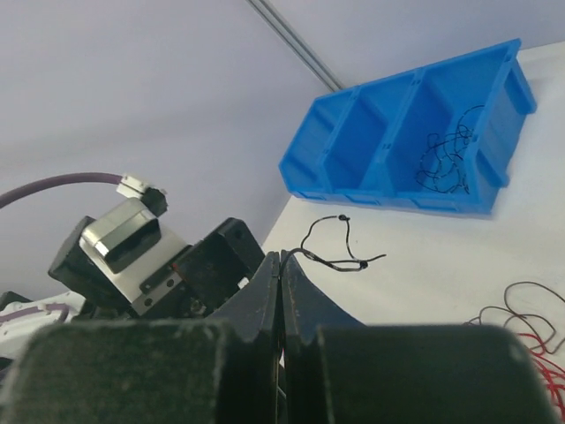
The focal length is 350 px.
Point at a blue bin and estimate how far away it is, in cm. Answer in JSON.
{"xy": [422, 137], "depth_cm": 60.0}
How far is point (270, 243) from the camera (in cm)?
88.2
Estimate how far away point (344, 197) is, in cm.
69.0
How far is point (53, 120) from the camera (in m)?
0.682
